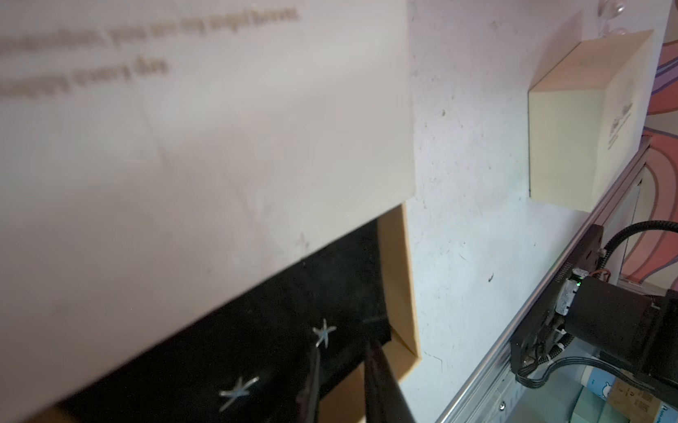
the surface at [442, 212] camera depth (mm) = 147
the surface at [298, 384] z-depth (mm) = 75
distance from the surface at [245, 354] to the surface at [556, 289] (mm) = 319
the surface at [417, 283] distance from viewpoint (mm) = 150
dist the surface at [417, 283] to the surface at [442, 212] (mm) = 39
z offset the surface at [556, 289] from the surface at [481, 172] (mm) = 119
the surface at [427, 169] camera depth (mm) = 131
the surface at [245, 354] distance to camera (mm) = 79
